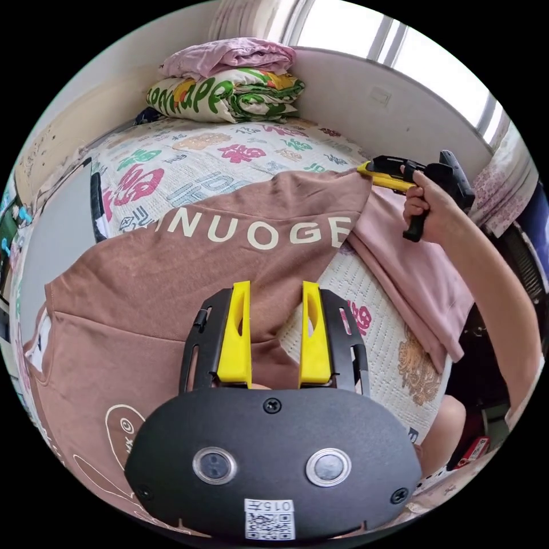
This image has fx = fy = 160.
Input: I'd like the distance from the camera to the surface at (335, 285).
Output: around 270 mm
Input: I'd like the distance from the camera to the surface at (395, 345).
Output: around 243 mm
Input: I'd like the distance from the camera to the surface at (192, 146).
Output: around 417 mm
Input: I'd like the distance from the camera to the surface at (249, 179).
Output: around 359 mm
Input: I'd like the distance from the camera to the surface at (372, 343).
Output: around 239 mm
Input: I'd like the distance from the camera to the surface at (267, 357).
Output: around 189 mm
